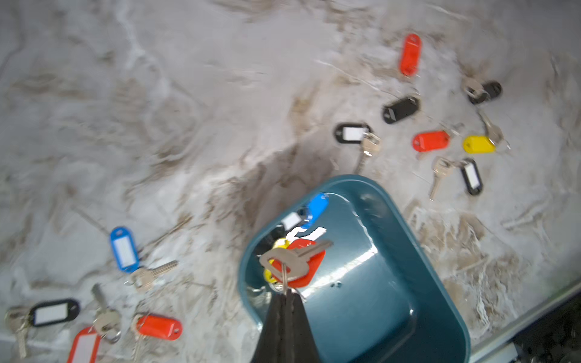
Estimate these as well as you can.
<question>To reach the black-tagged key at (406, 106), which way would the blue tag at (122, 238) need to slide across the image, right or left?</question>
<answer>Right.</answer>
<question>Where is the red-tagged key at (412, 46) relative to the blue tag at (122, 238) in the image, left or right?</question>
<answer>Right.</answer>
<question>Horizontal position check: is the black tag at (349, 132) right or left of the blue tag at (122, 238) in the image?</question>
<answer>Right.</answer>
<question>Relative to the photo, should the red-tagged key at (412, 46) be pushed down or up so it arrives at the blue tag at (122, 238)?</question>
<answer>Down.</answer>
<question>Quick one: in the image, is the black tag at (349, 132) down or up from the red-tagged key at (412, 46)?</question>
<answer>Down.</answer>
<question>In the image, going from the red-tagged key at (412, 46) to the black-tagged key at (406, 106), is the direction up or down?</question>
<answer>Down.</answer>
